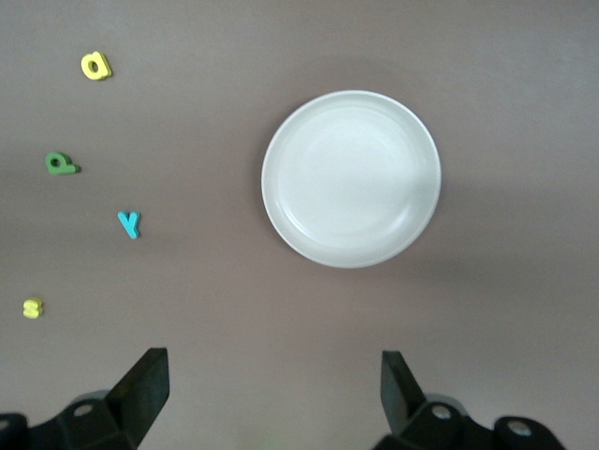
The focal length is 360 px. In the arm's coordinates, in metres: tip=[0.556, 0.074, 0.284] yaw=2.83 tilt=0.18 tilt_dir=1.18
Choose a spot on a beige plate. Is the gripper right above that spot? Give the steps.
Beige plate: pixel (350, 178)
Where the gripper would land: (293, 209)
Error right in the image ≈ 0.066 m
Error up in the image ≈ 0.035 m
Image right, in the arm's axes = (cos(yaw), sin(yaw)) = (cos(2.83), sin(2.83)) = (-0.952, 0.307)
Image up, in the arm's axes = (-sin(yaw), cos(yaw)) = (-0.307, -0.952)
Move = error right × image right + error up × image up = 0.066 × (-0.952, 0.307) + 0.035 × (-0.307, -0.952) = (-0.074, -0.013) m
Target = tip + move = (0.556, 0.074) + (-0.074, -0.013) = (0.482, 0.061) m
Distance to move = √((-0.074)² + (-0.013)²) = 0.075 m
Lined up (within 0.02 m)? 0.075 ≥ 0.02, so no
